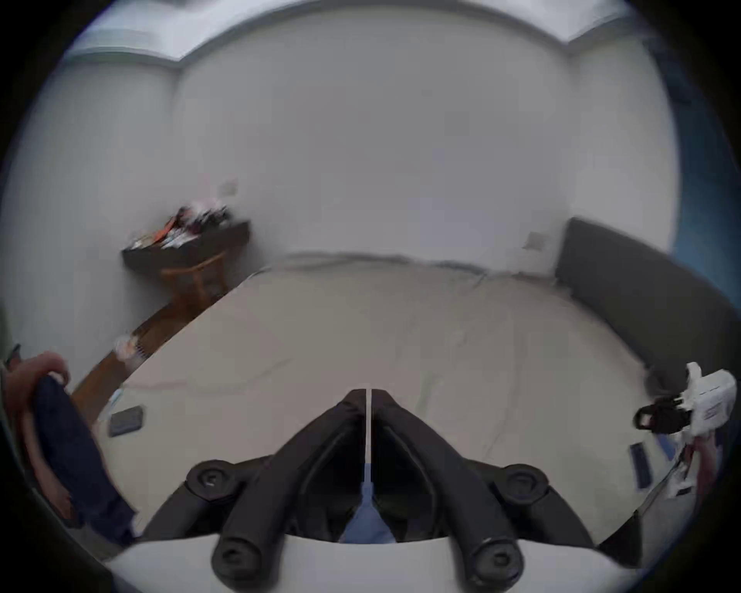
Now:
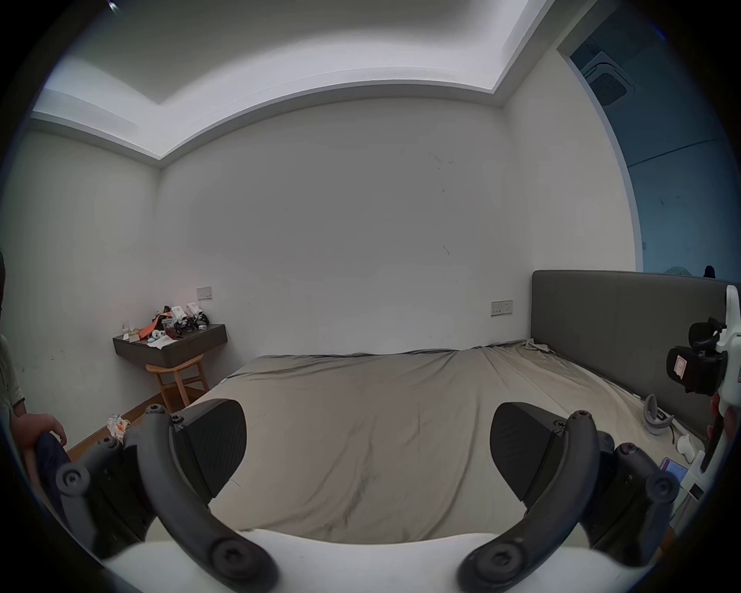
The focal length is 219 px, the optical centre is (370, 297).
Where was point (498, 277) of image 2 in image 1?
[539, 210]
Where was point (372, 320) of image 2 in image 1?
[412, 224]
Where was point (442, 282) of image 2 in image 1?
[487, 200]
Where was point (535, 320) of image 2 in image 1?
[564, 263]
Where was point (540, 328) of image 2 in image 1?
[568, 272]
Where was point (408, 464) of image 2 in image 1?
[467, 364]
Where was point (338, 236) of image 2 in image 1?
[387, 133]
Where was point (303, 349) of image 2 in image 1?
[334, 248]
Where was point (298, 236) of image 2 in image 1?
[342, 128]
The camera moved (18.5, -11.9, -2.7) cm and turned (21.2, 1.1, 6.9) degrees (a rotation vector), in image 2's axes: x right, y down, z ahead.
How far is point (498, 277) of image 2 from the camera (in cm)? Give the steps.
Match in image 1: (539, 210)
Lens distortion: too large to triangulate
Depth ≈ 126.8 cm
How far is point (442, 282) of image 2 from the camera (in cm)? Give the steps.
Match in image 1: (487, 200)
Lens distortion: too large to triangulate
Depth ≈ 129.4 cm
